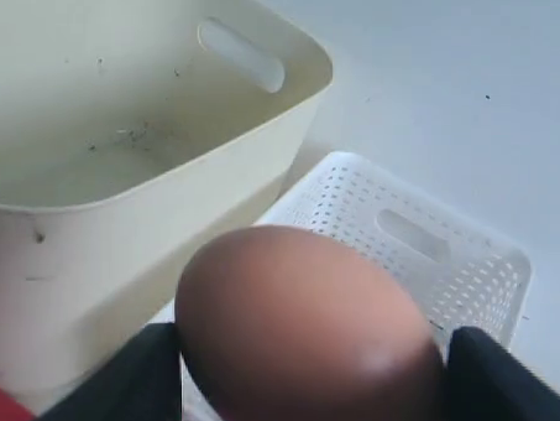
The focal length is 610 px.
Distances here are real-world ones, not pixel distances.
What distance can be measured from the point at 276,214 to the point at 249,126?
121 millimetres

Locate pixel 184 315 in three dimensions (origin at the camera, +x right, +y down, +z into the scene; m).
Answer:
(-0.017, 0.019, 0.113)

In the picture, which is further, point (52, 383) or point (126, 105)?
point (126, 105)

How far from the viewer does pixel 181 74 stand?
0.46m

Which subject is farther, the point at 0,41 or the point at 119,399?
the point at 0,41

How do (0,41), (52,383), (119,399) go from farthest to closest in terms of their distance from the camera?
(0,41)
(52,383)
(119,399)

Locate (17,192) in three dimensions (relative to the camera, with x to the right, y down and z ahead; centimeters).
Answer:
(-17.3, -1.2, 41.4)

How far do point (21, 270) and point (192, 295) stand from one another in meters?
0.15

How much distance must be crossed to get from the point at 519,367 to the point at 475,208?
0.973 ft

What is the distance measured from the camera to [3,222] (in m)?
0.22

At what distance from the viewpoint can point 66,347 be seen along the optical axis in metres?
0.29

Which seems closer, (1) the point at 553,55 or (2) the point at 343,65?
(1) the point at 553,55

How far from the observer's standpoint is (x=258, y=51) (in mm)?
415

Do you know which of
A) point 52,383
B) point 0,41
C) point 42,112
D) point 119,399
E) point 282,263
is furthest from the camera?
point 42,112

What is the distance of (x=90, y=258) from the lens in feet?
0.83

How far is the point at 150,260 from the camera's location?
29.8 centimetres

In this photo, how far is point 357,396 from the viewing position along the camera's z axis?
9.9 cm

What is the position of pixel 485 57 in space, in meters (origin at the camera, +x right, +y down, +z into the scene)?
(0.115, -0.086, 0.337)

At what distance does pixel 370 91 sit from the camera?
38.5cm

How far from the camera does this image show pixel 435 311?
415 mm

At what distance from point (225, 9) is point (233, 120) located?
7.9cm

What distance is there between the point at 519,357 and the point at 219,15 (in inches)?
12.17

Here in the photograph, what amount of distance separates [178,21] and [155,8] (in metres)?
0.02
